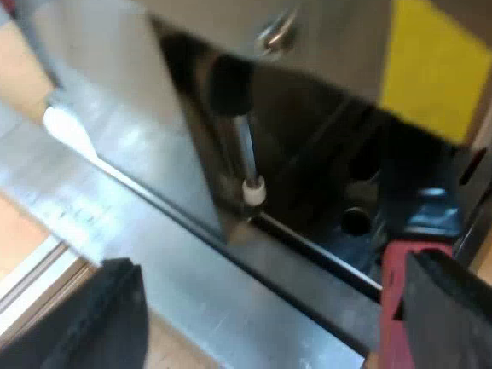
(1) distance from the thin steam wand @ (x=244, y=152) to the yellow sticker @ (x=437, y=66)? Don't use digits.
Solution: One hundred forty-four millimetres
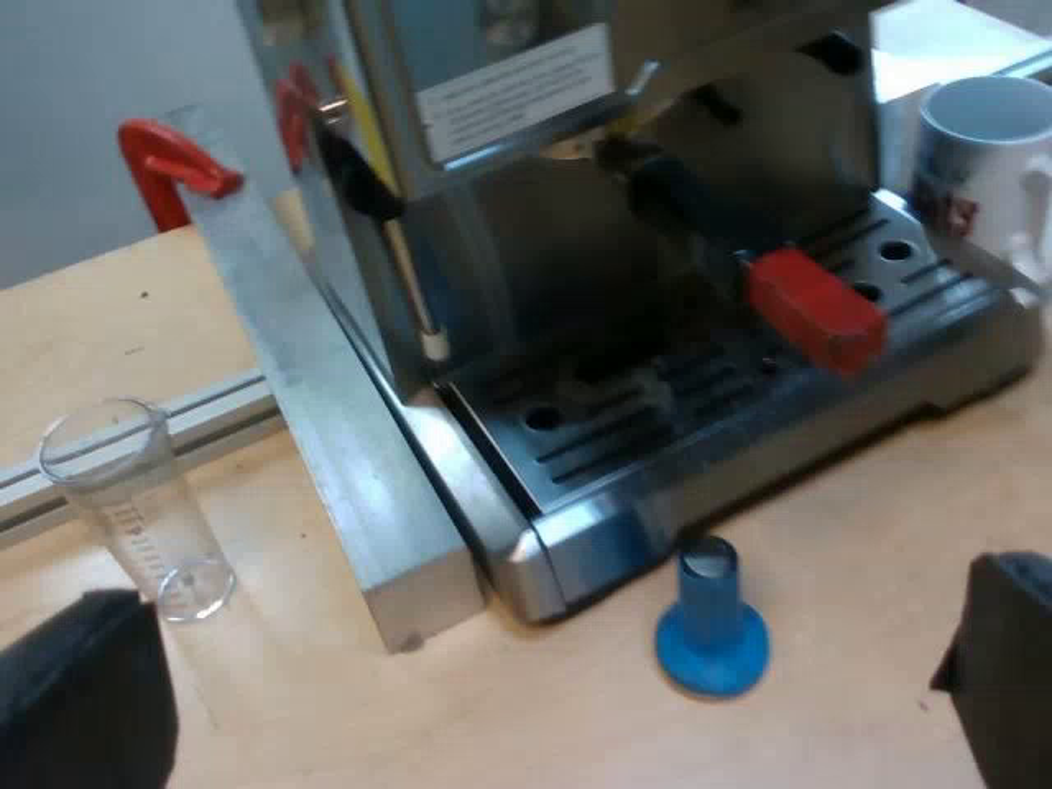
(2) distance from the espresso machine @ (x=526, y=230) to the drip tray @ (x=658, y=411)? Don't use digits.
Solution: One hundred fourteen millimetres
